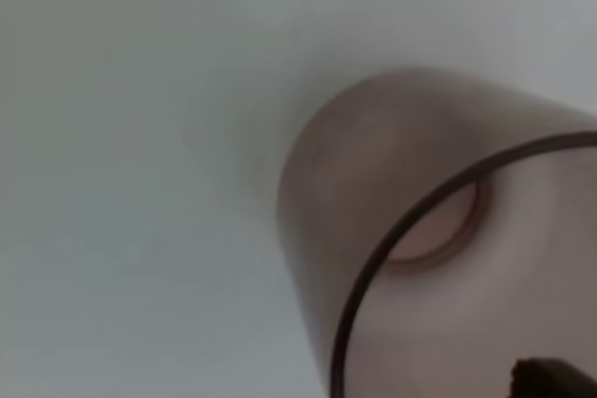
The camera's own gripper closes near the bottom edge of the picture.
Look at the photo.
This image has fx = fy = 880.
(1) Does the cup near (456, 287) lie closer than 20 cm to the tips of the claw?
Solution: yep
